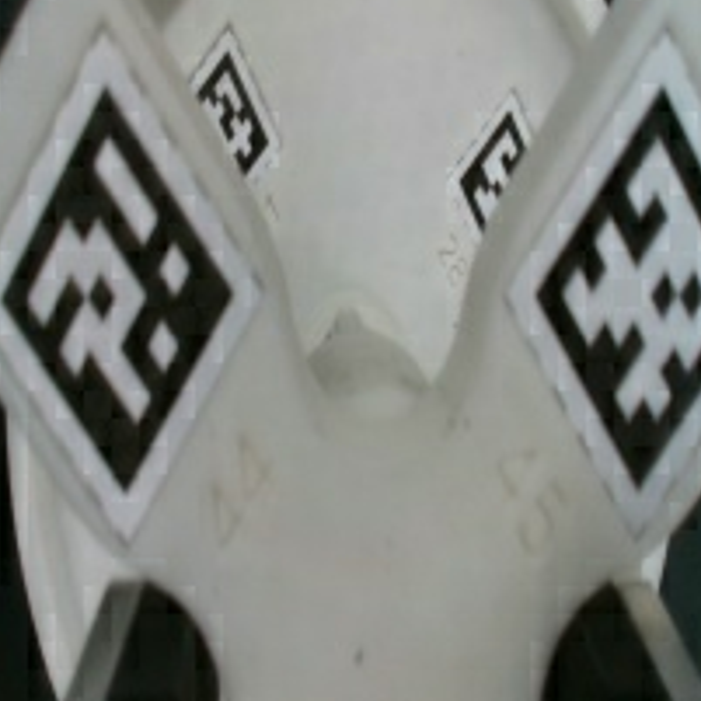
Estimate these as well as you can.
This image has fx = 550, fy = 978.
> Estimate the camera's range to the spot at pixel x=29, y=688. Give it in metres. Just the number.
0.185
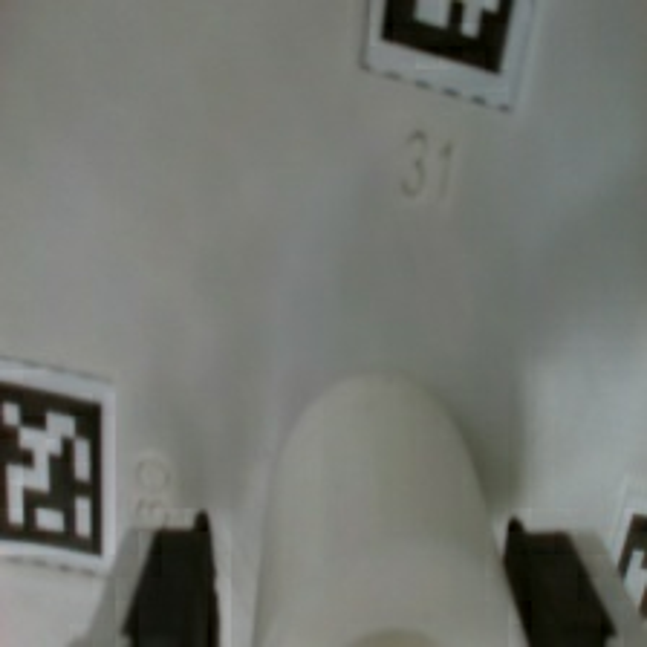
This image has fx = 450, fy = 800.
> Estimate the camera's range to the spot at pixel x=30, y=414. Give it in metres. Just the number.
0.082
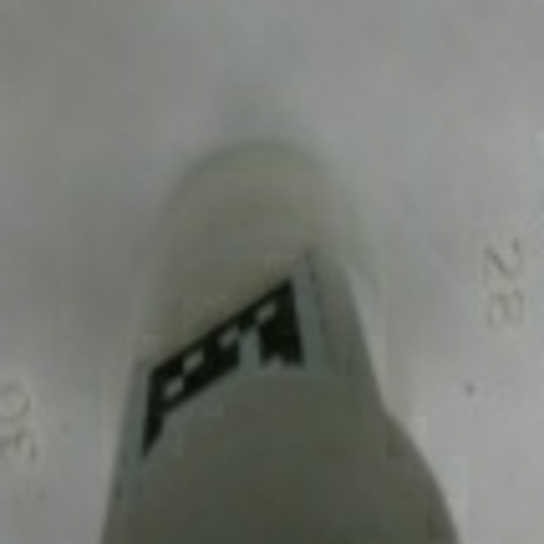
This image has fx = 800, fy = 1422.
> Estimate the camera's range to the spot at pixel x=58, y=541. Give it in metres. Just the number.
0.142
